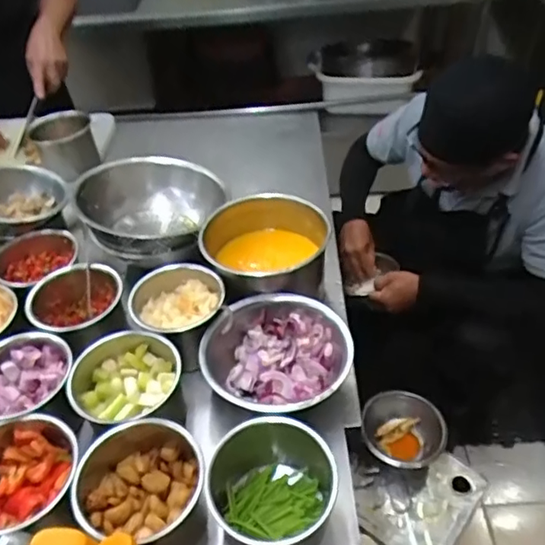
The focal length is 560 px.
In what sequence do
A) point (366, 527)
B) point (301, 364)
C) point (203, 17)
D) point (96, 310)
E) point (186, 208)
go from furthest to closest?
point (203, 17)
point (366, 527)
point (186, 208)
point (96, 310)
point (301, 364)

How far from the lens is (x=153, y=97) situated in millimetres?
2090

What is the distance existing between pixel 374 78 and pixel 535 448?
1.306 metres

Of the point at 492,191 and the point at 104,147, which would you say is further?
the point at 104,147

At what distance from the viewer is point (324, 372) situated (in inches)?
27.16

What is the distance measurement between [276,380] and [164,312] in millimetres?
173

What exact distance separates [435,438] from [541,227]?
0.487 m

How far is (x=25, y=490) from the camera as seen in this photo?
1.834ft

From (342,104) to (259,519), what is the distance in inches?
74.25

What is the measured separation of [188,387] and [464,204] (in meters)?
0.755

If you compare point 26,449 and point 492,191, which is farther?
point 492,191

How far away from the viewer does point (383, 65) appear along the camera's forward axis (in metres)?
2.123

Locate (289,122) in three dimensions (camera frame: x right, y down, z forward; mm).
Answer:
(35, -311, 1149)

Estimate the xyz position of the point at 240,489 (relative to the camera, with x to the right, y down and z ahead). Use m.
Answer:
(-0.034, 0.232, 0.596)

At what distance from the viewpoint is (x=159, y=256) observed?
0.799 meters

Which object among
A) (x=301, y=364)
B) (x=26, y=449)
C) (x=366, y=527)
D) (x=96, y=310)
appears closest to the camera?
(x=26, y=449)

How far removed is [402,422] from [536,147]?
62.0cm

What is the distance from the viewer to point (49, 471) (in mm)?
566

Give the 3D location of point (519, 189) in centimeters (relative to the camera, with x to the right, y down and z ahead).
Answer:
(48.9, -16.5, 110.0)

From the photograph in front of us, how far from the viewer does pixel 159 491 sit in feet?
1.880

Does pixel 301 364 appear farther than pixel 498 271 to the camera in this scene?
No

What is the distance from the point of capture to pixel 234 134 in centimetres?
121.6

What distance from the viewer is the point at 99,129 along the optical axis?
4.050 feet
